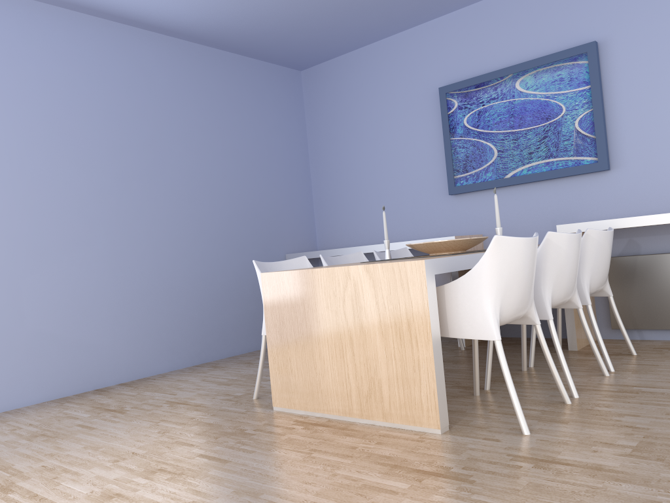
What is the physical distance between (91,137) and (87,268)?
0.95 meters

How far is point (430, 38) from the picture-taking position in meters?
4.95

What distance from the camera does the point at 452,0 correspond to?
4.58 meters

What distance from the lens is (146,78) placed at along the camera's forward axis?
15.0 feet

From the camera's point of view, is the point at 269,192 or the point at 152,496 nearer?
the point at 152,496

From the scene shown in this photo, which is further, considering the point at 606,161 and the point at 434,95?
the point at 434,95

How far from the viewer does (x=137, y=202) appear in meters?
4.42

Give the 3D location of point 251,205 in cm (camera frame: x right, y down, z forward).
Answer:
(-76, -42, 529)

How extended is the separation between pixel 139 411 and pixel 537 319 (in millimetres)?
2204

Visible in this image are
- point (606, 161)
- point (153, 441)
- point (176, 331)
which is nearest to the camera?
point (153, 441)

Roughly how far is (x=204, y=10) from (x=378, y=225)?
235 centimetres

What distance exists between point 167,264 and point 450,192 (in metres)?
2.37

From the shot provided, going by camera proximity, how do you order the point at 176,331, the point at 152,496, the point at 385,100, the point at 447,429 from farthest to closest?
the point at 385,100 → the point at 176,331 → the point at 447,429 → the point at 152,496

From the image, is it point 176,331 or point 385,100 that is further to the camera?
point 385,100

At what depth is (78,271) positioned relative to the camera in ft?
13.2

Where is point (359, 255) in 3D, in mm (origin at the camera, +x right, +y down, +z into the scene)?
(172, 30, 4062)

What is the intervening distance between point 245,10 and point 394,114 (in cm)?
159

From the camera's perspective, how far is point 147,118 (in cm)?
454

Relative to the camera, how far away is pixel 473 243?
3366 mm

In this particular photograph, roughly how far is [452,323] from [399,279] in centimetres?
30

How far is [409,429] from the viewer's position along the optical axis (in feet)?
8.13

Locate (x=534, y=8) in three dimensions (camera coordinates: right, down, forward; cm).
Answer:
(150, -182, 437)

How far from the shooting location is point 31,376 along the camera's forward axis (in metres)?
3.75
